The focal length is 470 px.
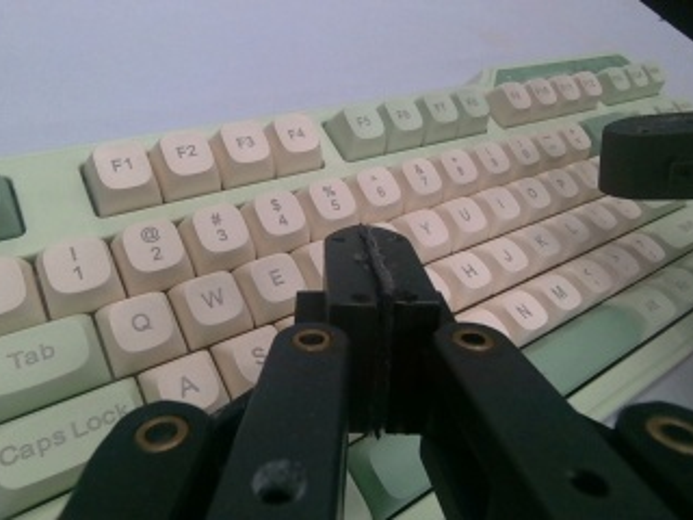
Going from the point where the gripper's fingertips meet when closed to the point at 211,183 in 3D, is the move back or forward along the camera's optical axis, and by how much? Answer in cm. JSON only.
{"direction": "forward", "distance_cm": 2.9}

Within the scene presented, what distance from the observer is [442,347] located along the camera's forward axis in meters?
0.073

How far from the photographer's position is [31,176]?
0.126 meters

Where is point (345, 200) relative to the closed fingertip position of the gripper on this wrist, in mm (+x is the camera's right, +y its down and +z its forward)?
(-3, -21, 38)

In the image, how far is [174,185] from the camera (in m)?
0.134

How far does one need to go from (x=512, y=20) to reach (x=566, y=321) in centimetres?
28.3

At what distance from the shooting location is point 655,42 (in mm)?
424

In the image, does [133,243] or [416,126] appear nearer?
[133,243]

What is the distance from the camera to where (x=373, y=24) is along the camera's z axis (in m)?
0.295

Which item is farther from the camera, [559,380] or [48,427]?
[559,380]

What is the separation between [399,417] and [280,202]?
79 millimetres

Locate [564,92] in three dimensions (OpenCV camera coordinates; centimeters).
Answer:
(10.3, -8.0, 23.0)

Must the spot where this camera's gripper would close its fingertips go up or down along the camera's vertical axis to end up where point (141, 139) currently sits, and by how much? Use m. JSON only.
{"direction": "up", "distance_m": 0.039}

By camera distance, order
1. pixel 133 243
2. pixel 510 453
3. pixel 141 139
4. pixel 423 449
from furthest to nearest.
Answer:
pixel 141 139 → pixel 133 243 → pixel 423 449 → pixel 510 453

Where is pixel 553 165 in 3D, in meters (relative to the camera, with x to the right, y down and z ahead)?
(0.088, -0.040, 0.207)

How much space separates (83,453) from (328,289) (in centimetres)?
6.2

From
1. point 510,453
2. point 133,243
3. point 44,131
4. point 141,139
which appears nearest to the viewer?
point 510,453

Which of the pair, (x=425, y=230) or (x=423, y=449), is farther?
(x=425, y=230)

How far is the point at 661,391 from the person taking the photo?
18.7 cm

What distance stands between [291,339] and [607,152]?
134 mm

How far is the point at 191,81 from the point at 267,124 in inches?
3.27

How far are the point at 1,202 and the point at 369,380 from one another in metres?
0.101

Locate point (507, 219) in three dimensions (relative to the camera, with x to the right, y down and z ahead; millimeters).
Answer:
(58, -15, 175)

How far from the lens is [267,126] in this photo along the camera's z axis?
156 mm

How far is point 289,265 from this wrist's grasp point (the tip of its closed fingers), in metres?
0.028

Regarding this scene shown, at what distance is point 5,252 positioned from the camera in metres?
0.112

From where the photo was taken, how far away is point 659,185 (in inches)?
6.08
